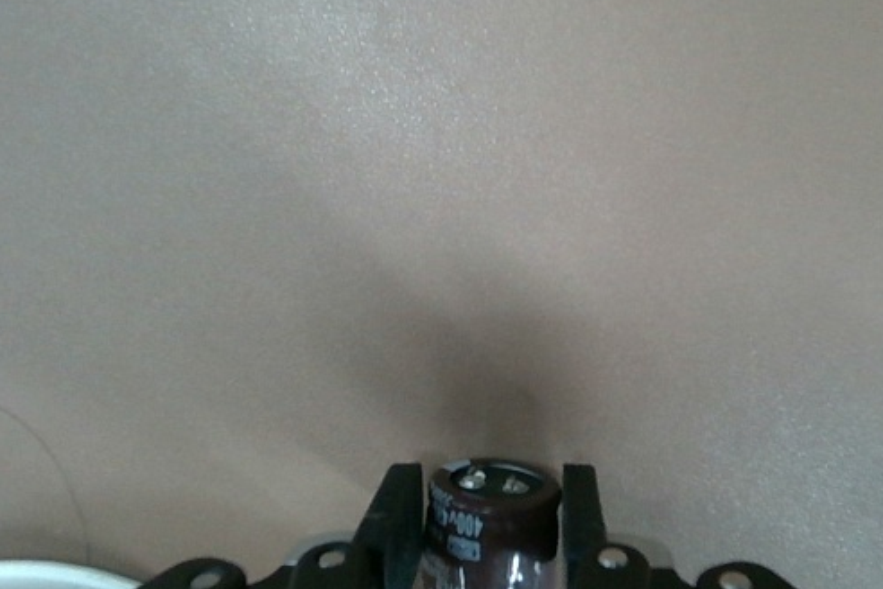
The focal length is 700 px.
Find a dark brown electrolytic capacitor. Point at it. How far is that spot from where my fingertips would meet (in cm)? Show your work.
Where the fingertips would meet: pixel (489, 529), depth ≈ 16.4 cm
Dark brown electrolytic capacitor: pixel (494, 509), depth ≈ 14.3 cm
Forward = object depth - fingertip depth = 14.3 - 16.4 = -2.1 cm
Right of the fingertips ≈ 0.2 cm
Down from the fingertips ≈ -1.2 cm
Straight-line distance = sqrt(forward^2 + right^2 + down^2) = sqrt((-2.1)^2 + 0.2^2 + (-1.2)^2) = 2.4 cm
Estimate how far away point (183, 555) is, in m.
0.174
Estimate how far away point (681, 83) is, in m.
0.167
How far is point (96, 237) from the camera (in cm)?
16.9
